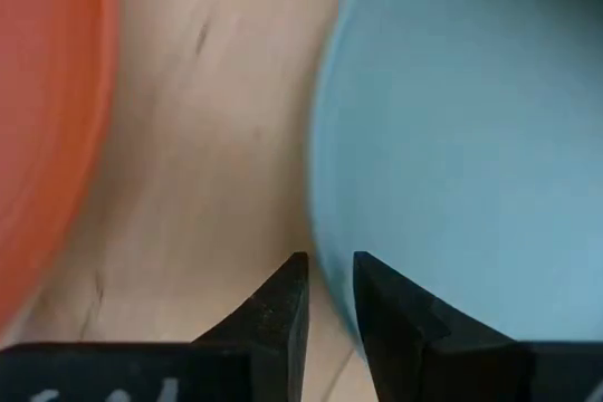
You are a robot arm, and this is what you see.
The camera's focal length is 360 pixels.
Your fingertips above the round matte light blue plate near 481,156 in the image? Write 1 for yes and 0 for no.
0
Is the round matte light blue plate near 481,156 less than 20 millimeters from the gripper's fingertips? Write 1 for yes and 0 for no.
0
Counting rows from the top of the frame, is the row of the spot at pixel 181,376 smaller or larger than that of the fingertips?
larger
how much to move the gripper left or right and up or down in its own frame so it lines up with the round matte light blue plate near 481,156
right 47 millimeters, up 29 millimeters
